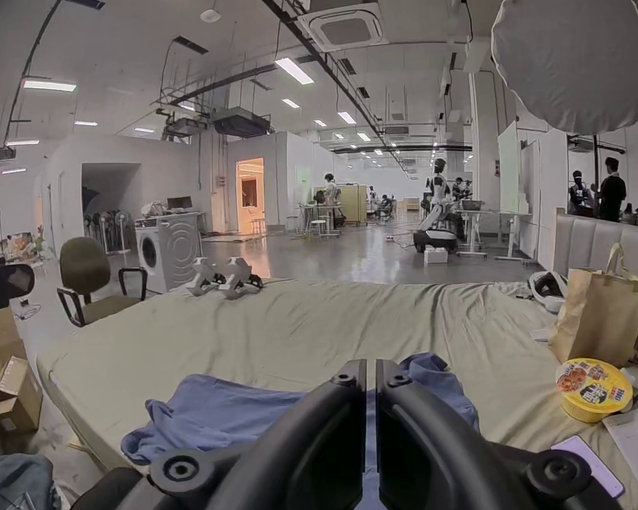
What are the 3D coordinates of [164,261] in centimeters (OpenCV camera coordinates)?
(-165.0, 6.6, 255.6)

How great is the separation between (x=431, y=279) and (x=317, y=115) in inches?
264.58

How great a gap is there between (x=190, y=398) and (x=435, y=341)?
0.651m

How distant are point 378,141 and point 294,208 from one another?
318.8cm

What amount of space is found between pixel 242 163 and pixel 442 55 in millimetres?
6556

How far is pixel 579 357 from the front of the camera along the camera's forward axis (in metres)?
0.376

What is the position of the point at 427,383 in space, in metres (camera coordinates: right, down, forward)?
(0.220, 0.275, 0.486)

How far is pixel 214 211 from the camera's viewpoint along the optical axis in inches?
301.05

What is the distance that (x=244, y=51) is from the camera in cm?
537.4

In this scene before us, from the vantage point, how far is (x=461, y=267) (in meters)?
3.125

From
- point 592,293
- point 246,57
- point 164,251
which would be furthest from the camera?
point 246,57

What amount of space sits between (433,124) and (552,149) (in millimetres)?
5415

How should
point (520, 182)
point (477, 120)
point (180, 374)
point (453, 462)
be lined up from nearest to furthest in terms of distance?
point (453, 462), point (180, 374), point (520, 182), point (477, 120)

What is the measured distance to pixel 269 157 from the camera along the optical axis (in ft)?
24.576

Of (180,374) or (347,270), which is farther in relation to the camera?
(347,270)

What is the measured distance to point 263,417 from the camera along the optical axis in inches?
18.19

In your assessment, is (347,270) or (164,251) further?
(347,270)

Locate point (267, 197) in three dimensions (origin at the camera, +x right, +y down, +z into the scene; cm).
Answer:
(-154.0, -168.0, 771.0)

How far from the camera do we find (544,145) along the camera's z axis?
2258mm

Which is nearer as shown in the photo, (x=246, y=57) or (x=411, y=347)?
(x=411, y=347)

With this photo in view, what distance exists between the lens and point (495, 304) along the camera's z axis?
0.842 m

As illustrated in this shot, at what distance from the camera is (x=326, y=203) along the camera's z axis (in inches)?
268.14

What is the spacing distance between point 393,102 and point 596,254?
8.057 meters
